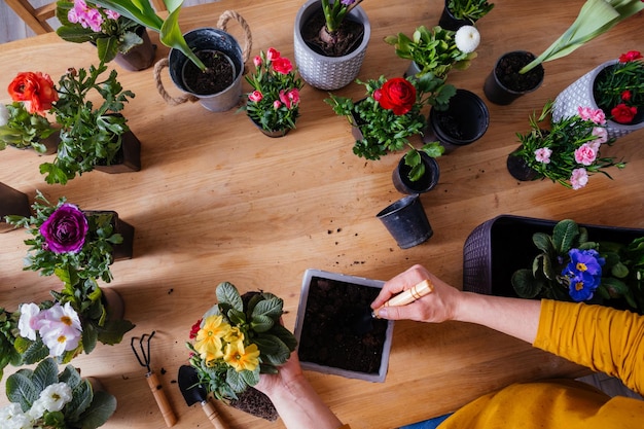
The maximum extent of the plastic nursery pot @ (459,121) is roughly 130 mm.
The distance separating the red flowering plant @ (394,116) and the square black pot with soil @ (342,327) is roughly 362 mm.
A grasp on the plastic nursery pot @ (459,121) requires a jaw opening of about 90 mm.
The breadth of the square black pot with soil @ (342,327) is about 178 mm.
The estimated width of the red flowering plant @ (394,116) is 180 mm.
